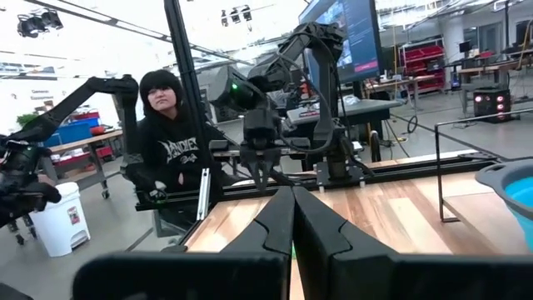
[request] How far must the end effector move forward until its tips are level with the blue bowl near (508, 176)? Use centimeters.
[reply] 21.8 cm
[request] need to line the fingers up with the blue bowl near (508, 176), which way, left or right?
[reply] Right
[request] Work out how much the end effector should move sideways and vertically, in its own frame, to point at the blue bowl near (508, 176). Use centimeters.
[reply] 29.7 cm to the right, 9.5 cm down
